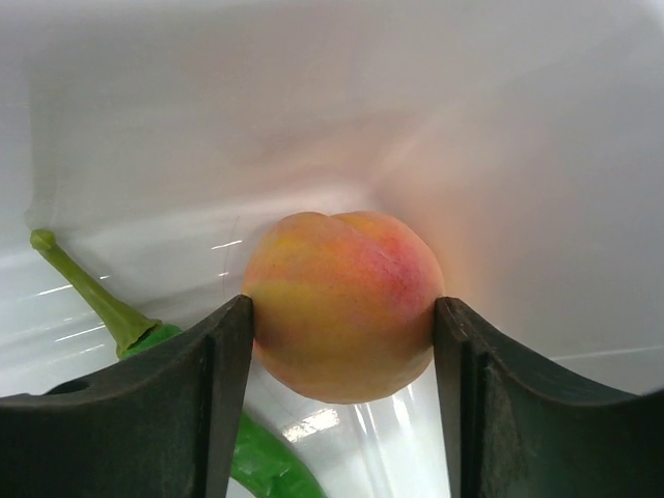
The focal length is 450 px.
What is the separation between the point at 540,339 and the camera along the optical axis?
135 mm

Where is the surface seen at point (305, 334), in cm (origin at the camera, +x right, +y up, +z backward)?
(-0.7, -2.5, -13.0)

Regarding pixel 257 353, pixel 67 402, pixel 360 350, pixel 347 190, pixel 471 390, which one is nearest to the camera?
pixel 67 402

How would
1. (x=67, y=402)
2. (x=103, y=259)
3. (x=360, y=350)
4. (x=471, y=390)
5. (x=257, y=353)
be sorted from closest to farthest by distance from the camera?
(x=67, y=402) < (x=471, y=390) < (x=360, y=350) < (x=257, y=353) < (x=103, y=259)

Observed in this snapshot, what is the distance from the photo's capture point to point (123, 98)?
14.6 cm

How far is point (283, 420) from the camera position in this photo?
19.0 cm

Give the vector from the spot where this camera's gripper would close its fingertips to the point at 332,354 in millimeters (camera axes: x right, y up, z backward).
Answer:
(-5, -12, 20)

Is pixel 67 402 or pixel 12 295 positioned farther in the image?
pixel 12 295

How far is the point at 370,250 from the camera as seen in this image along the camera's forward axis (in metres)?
0.132

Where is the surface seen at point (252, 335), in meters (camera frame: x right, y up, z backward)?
(-0.025, -0.027, -0.145)

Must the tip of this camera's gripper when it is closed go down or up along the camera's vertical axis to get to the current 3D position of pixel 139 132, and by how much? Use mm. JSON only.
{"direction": "up", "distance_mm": 57}

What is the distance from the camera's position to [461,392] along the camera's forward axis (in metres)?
0.112

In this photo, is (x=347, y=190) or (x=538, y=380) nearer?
(x=538, y=380)

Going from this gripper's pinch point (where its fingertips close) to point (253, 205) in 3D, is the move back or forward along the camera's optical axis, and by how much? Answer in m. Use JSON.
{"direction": "forward", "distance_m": 0.037}

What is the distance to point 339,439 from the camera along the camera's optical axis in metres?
0.198

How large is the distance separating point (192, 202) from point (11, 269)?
0.063 metres

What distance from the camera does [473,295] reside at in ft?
0.515

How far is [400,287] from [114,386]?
0.256 feet

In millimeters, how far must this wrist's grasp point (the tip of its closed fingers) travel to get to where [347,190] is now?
62

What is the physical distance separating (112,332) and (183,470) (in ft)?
0.297

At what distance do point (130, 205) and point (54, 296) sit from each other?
41 millimetres

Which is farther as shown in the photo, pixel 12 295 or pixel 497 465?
pixel 12 295

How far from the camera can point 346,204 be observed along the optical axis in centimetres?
19.7

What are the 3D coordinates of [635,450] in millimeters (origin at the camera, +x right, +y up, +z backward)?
(33, -22, -45)

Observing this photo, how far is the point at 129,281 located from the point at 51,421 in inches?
5.02

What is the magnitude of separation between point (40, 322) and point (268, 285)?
0.292 feet

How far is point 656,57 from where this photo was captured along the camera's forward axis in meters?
0.079
